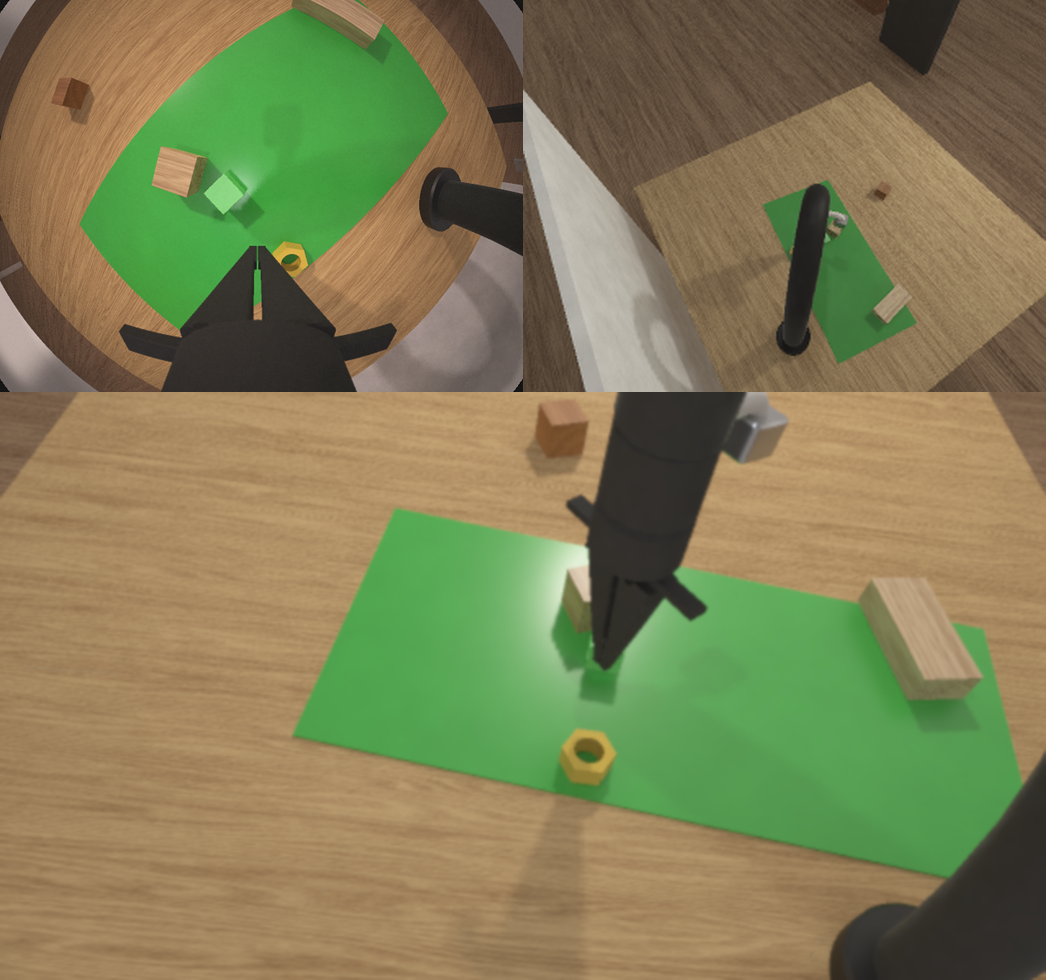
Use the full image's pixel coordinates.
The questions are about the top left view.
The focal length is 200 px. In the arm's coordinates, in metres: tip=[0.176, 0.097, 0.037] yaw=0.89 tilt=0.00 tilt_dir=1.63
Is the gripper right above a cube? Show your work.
Cube: pixel (179, 172)
Spot straight below the gripper: (256, 228)
Error right in the image: about -0.065 m
Error up in the image: about 0.060 m
Image right, in the arm's axes = (cos(yaw), sin(yaw)) = (cos(0.89), sin(0.89)) = (0.629, 0.777)
Image up, in the arm's axes = (-sin(yaw), cos(yaw)) = (-0.777, 0.629)
Move = error right * image right + error up * image up = -0.065 * (0.629, 0.777) + 0.060 * (-0.777, 0.629) = (-0.088, -0.013) m
New position = tip + move = (0.176, 0.097) + (-0.088, -0.013) = (0.088, 0.084) m
Length of the move = sqrt((-0.088)^2 + (-0.013)^2) = 0.089 m
Lined up (within 0.02 m)? 0.089 >= 0.02, so no
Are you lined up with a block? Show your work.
Block: pixel (225, 192)
Spot straight below the gripper: (256, 228)
Error right in the image: about -0.028 m
Error up in the image: about 0.041 m
Image right, in the arm's axes = (cos(yaw), sin(yaw)) = (cos(0.89), sin(0.89)) = (0.629, 0.777)
Image up, in the arm's axes = (-sin(yaw), cos(yaw)) = (-0.777, 0.629)
Move = error right * image right + error up * image up = -0.028 * (0.629, 0.777) + 0.041 * (-0.777, 0.629) = (-0.049, 0.004) m
New position = tip + move = (0.176, 0.097) + (-0.049, 0.004) = (0.127, 0.101) m
Length of the move = sqrt((-0.049)^2 + 0.004^2) = 0.049 m
Lined up (within 0.02 m)? 0.049 >= 0.02, so no
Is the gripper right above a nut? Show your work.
Nut: pixel (297, 263)
Spot straight below the gripper: (256, 228)
Error right in the image: about 0.043 m
Error up in the image: about -0.037 m
Image right, in the arm's axes = (cos(yaw), sin(yaw)) = (cos(0.89), sin(0.89)) = (0.629, 0.777)
Image up, in the arm's axes = (-sin(yaw), cos(yaw)) = (-0.777, 0.629)
Move = error right * image right + error up * image up = 0.043 * (0.629, 0.777) + (-0.037) * (-0.777, 0.629) = (0.056, 0.010) m
New position = tip + move = (0.176, 0.097) + (0.056, 0.010) = (0.232, 0.107) m
Length of the move = sqrt(0.056^2 + 0.010^2) = 0.057 m
Lined up (within 0.02 m)? 0.057 >= 0.02, so no
